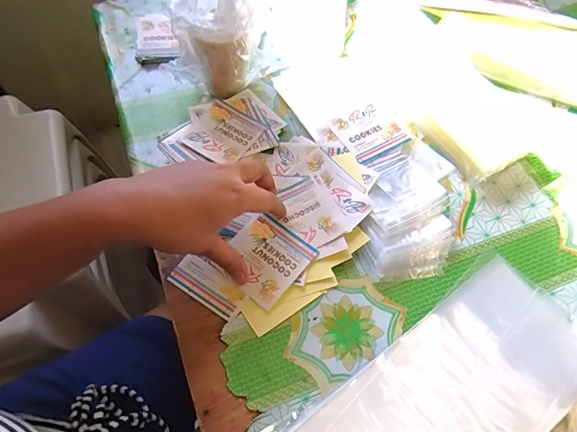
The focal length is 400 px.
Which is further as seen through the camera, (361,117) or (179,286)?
(361,117)

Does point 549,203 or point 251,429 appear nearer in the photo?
point 251,429

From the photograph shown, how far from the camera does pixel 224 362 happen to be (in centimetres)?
32.0

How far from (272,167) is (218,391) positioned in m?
0.22

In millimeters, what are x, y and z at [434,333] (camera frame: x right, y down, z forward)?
(110, 89, 303)

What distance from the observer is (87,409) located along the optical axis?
1.036ft

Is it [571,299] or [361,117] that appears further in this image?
[361,117]

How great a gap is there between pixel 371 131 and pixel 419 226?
12.1 centimetres

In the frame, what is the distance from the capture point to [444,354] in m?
0.29

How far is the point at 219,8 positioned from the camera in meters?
0.37

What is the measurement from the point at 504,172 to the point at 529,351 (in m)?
0.21

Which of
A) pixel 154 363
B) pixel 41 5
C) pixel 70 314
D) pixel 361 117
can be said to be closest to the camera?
pixel 154 363

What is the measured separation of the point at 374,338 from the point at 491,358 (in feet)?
0.29

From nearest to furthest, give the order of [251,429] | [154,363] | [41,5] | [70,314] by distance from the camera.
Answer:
[251,429], [154,363], [70,314], [41,5]

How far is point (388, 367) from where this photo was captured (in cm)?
28.9

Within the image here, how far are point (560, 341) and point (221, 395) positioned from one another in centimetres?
26.3

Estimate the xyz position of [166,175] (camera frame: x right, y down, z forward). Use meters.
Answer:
(-0.093, -0.031, 0.305)

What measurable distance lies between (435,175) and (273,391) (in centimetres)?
25.1

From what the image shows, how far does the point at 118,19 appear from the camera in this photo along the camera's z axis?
0.52 m

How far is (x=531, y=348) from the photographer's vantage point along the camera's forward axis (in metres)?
0.30

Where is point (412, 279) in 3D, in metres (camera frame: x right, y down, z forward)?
(0.115, 0.059, 0.369)

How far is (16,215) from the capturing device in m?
0.28

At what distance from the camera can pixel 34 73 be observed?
108.5 centimetres
